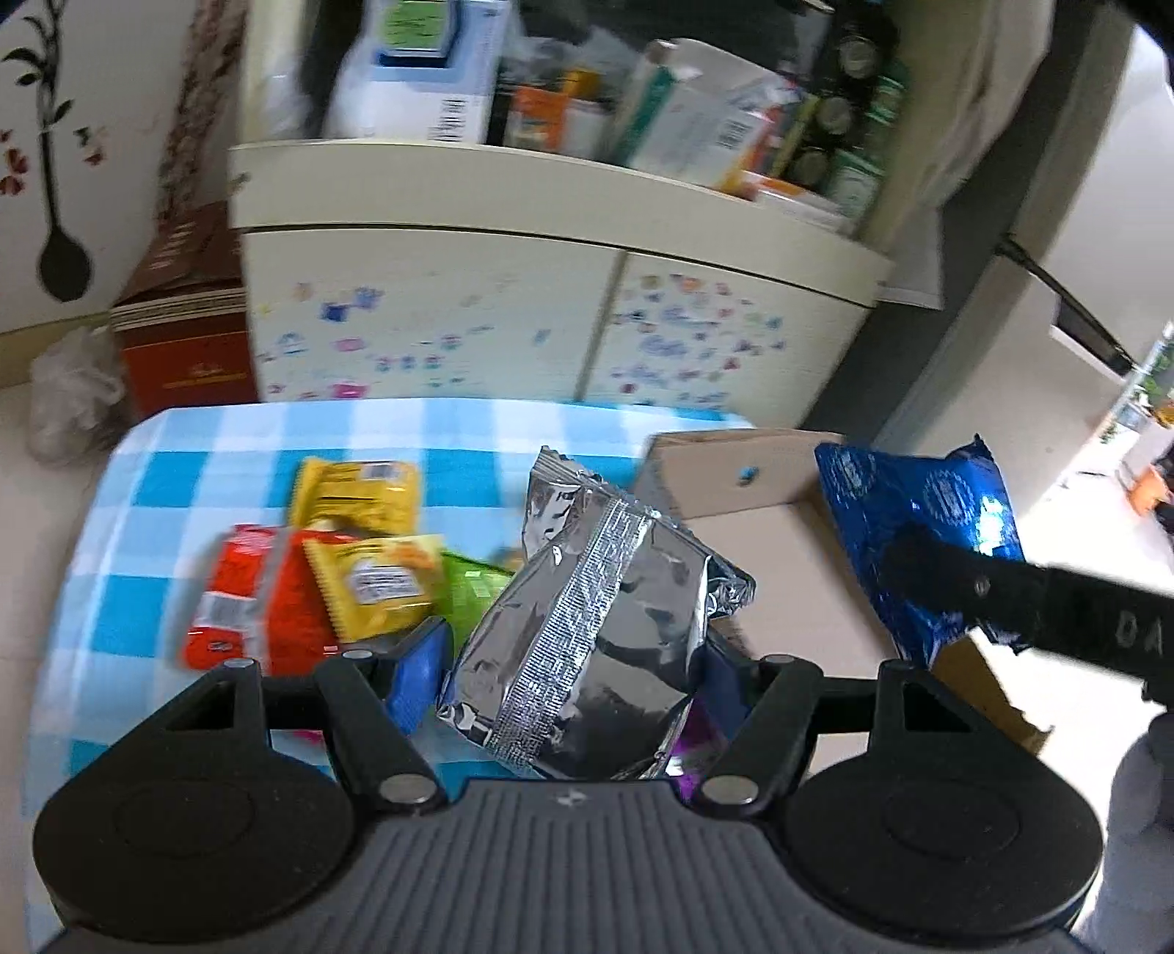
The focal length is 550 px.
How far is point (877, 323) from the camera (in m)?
0.520
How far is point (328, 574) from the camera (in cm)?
25.4
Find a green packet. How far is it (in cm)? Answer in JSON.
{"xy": [469, 595], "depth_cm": 26.5}
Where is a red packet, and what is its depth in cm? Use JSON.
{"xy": [249, 601], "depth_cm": 24.5}
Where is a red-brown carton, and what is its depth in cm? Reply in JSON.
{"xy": [183, 323], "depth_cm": 45.9}
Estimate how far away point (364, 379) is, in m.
0.396
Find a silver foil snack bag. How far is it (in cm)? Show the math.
Pixel: (587, 646)
Edge pixels: (502, 592), (693, 692)
Span in the image = sqrt((693 - 502)**2 + (692 - 592)**2) = 216 px
Real span ~ 5.2 cm
Distance from the camera = focal length * real span / span in the image = 550 * 5.2 / 216 = 13.2 cm
